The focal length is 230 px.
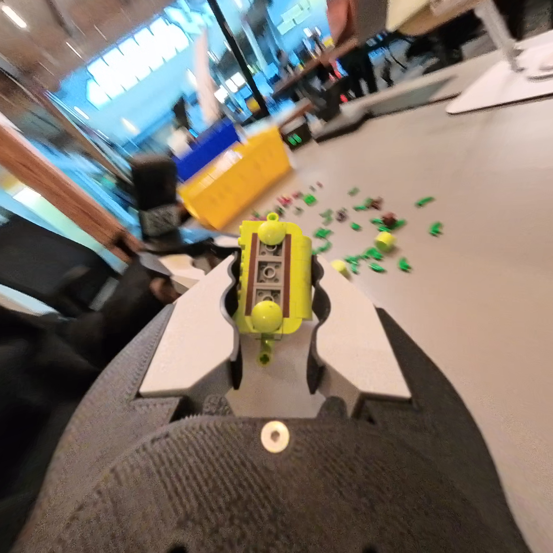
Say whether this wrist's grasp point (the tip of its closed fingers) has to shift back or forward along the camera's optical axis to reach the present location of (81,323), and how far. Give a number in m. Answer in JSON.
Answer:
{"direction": "forward", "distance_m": 0.226}

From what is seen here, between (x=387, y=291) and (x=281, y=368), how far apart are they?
120 millimetres

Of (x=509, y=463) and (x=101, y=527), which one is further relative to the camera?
(x=509, y=463)

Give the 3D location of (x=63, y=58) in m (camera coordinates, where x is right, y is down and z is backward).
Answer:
(-3.886, -3.964, -4.227)

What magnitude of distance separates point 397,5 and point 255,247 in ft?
1.451

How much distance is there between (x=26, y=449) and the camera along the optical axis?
18.4 centimetres

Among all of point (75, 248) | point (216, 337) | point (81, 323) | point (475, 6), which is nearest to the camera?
point (216, 337)

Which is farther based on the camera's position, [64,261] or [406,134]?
[64,261]

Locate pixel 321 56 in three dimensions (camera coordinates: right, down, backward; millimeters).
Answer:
(386, -1887, -1988)

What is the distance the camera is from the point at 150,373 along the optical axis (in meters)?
0.067

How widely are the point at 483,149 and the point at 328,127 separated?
442mm

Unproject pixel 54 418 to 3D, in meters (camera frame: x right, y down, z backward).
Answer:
(-0.211, 0.135, -0.220)

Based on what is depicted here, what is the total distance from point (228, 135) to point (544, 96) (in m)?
0.862

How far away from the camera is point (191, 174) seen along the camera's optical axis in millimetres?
877

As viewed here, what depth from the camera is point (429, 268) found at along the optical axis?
0.670 ft

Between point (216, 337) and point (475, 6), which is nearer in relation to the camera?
point (216, 337)

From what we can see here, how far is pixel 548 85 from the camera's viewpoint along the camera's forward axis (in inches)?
11.19

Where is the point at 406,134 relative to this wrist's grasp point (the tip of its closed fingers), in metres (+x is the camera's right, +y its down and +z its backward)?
(0.227, -0.232, -0.252)

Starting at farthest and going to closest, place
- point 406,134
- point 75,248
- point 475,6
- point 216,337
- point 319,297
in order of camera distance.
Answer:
point 75,248, point 406,134, point 475,6, point 319,297, point 216,337

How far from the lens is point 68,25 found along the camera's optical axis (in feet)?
12.842

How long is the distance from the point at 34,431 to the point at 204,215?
1.511ft

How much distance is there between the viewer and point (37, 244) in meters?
1.187

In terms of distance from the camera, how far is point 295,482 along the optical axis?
4.3 centimetres

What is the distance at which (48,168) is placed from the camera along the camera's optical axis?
146.5 cm

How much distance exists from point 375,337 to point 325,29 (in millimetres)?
6971

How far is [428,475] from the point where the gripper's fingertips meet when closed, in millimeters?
124

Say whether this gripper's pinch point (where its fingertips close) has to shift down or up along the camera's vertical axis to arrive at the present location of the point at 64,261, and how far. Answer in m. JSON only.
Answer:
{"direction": "up", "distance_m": 0.067}
